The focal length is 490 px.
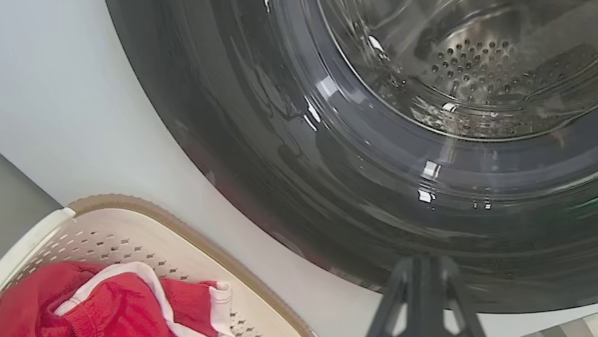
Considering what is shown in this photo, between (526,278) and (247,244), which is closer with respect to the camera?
(526,278)

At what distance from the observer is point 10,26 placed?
44.9cm

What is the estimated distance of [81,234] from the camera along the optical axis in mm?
463

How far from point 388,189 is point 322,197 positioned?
55mm

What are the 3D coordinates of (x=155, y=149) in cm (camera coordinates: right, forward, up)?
(-12.1, 46.8, 1.6)

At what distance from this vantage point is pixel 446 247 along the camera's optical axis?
15.49 inches

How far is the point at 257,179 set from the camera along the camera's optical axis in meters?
0.413

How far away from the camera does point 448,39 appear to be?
15.31 inches

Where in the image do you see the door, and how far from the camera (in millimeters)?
[185,93], 391 millimeters

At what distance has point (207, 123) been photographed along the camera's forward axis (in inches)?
15.75

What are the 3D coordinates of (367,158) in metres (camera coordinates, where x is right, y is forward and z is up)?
(0.058, 0.412, 0.009)

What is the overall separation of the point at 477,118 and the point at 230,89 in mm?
199

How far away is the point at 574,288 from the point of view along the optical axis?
0.360 meters

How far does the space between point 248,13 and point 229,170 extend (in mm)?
124

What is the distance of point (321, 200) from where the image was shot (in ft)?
1.342

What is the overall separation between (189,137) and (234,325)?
0.222m

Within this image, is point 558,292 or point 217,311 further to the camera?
point 217,311
